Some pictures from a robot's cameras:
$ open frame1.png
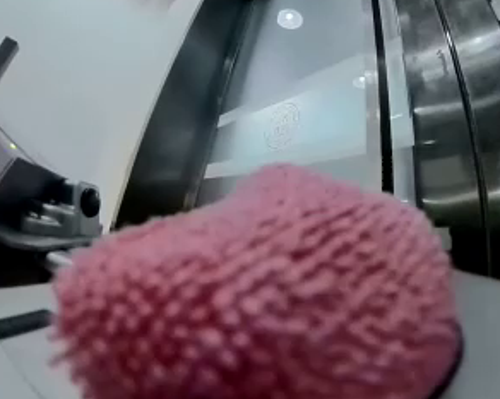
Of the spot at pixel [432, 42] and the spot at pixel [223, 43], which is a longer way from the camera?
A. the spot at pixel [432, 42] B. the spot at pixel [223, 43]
B

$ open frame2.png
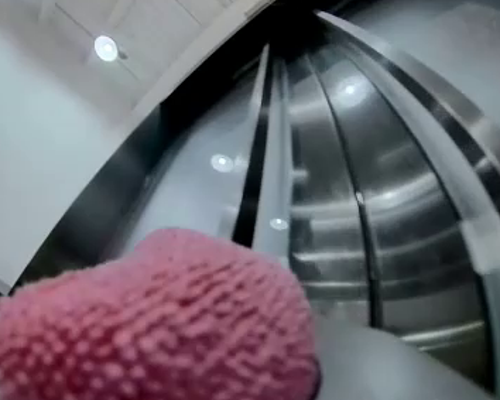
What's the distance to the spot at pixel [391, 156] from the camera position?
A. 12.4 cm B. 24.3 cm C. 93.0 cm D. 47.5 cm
B

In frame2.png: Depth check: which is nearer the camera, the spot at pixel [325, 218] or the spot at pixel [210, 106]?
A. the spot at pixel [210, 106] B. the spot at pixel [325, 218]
B

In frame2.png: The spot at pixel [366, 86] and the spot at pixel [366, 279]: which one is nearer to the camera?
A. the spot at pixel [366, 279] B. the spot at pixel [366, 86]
A

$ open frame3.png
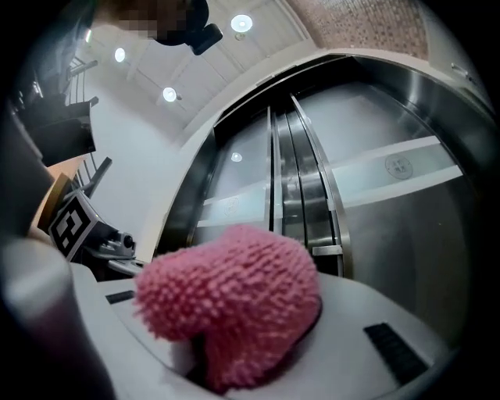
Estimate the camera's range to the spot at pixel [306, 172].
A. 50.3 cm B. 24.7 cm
A

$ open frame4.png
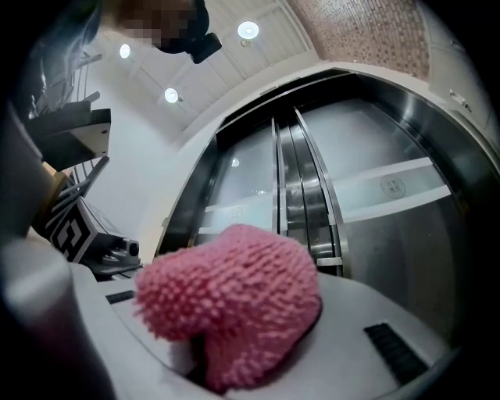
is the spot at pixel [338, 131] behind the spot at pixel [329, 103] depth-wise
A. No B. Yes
A

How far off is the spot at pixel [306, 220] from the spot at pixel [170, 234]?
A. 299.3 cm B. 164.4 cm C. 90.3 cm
C

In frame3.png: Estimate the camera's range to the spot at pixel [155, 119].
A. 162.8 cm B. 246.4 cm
B

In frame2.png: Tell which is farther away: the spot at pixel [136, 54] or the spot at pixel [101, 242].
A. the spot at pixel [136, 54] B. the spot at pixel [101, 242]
A

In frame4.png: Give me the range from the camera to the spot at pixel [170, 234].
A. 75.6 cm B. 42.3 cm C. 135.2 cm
A

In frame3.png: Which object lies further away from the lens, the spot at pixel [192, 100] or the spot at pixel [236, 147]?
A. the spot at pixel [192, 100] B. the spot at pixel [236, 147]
A

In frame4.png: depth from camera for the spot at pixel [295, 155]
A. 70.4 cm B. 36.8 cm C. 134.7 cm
A

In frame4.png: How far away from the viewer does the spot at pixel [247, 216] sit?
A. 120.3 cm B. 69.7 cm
B

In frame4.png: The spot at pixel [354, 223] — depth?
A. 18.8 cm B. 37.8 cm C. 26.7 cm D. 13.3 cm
B

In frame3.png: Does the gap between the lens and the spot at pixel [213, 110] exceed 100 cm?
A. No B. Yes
B

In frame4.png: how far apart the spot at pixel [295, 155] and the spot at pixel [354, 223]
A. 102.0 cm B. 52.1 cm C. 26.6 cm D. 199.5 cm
B

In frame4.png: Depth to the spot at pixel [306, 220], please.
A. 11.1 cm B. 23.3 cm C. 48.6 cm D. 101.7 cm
C

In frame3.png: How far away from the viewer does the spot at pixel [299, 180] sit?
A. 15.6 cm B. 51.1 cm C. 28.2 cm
B

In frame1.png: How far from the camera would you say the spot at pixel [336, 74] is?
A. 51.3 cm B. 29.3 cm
A

